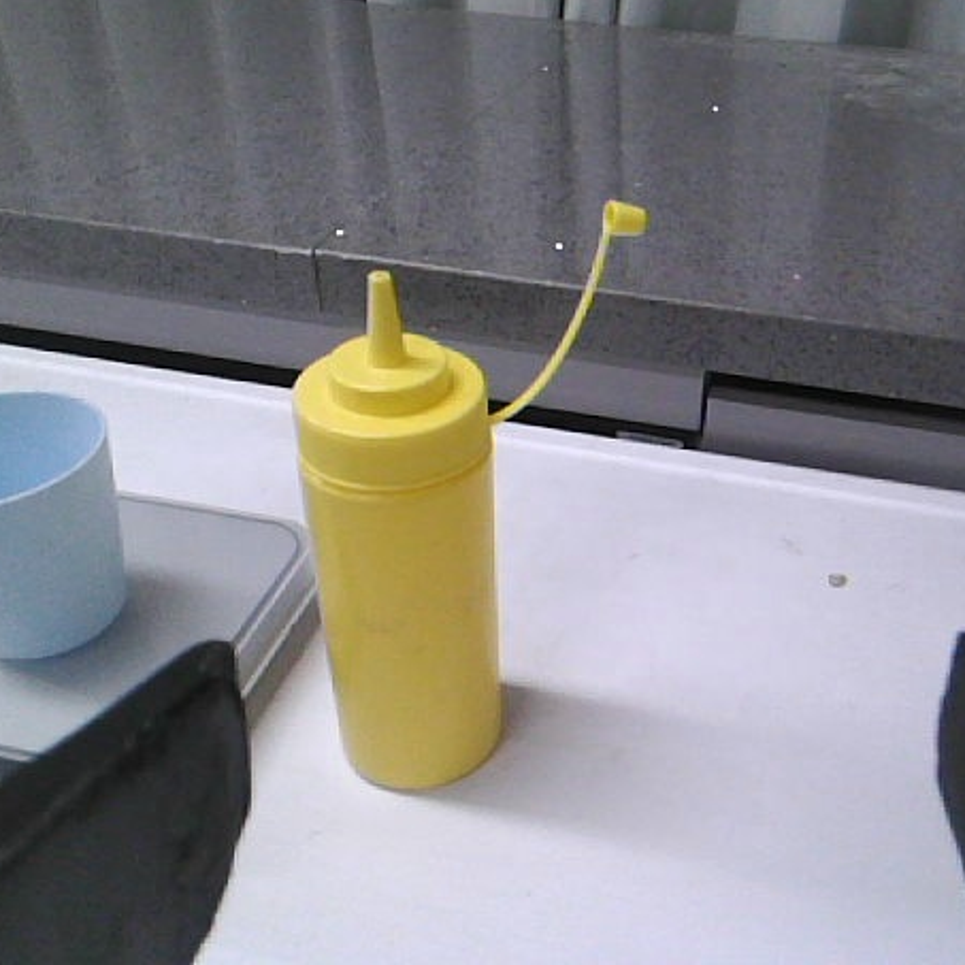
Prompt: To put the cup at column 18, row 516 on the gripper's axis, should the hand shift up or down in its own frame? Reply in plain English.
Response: To aim directly at the cup at column 18, row 516, the end effector must shift, in its own frame, down.

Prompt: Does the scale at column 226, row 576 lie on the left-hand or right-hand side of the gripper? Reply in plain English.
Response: Left, as far as I can tell.

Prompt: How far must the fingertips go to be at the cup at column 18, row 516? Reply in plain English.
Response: It's 30.1 centimeters.

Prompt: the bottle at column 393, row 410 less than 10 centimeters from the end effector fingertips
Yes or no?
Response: No.

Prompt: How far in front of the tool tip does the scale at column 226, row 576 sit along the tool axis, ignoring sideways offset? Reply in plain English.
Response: About 29.3 centimeters.

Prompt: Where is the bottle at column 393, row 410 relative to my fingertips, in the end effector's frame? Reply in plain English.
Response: Go 6.5 centimeters left, 3.5 centimeters down and 20.2 centimeters forward.

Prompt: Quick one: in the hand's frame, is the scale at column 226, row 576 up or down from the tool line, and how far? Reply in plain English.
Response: The gripper's vertical error to the scale at column 226, row 576, expressed in its own frame, is 14.2 centimeters down.

